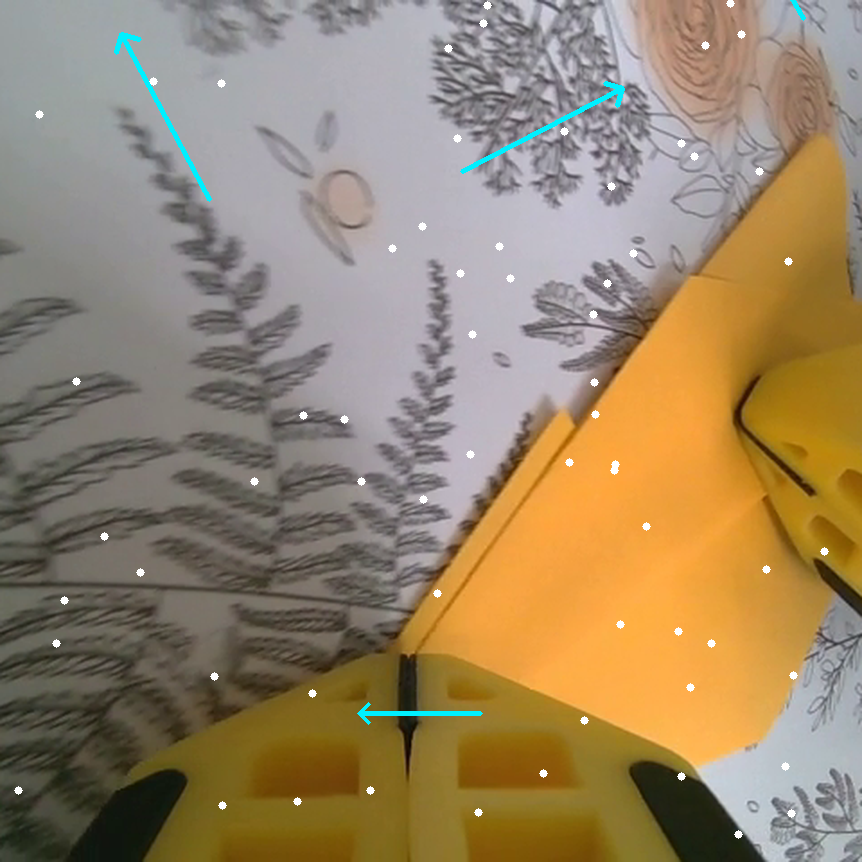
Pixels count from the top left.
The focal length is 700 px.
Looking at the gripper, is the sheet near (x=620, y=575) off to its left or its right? Right
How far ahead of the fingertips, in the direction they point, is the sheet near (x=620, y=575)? 3.1 cm
